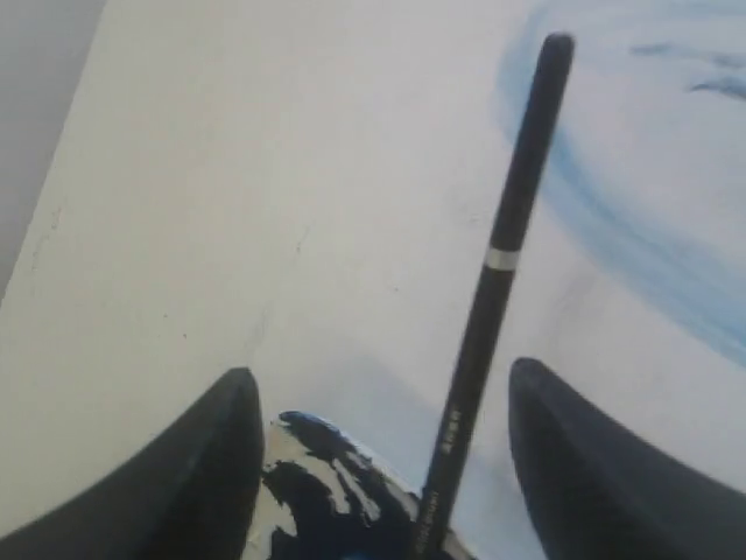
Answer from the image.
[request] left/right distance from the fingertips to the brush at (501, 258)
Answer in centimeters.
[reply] 4.6 centimeters to the right
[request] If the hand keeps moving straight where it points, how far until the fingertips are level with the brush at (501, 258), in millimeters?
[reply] 82 millimeters
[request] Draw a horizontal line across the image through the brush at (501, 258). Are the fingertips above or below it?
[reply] below
